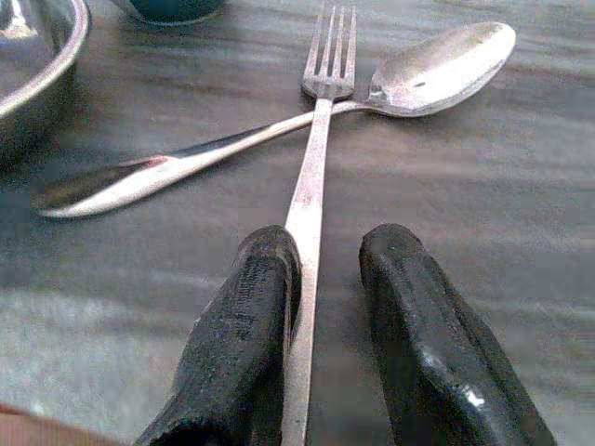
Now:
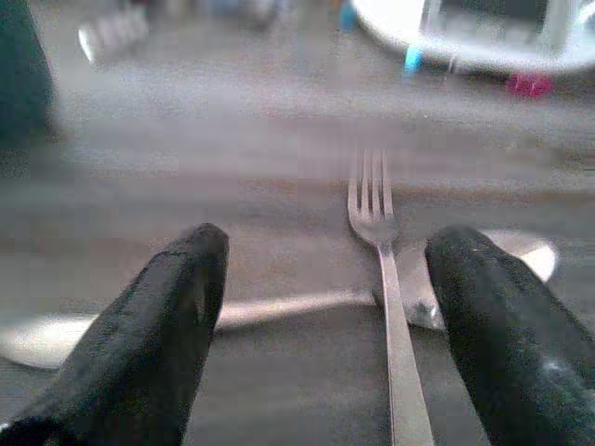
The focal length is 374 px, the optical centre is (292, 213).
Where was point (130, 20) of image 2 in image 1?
out of view
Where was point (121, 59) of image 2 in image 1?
out of view
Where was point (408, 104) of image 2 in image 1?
out of view
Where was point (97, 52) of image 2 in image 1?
out of view
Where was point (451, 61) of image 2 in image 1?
out of view
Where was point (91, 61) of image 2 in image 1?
out of view
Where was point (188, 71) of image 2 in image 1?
out of view
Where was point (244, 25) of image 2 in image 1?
out of view
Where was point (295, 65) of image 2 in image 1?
out of view
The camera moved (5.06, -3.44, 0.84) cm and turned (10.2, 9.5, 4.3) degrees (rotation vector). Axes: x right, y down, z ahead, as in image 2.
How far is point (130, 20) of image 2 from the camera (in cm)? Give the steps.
Match in image 1: out of view, so can't triangulate
Depth ≈ 35.0 cm
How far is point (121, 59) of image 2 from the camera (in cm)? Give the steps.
Match in image 1: out of view, so can't triangulate
Depth ≈ 28.4 cm
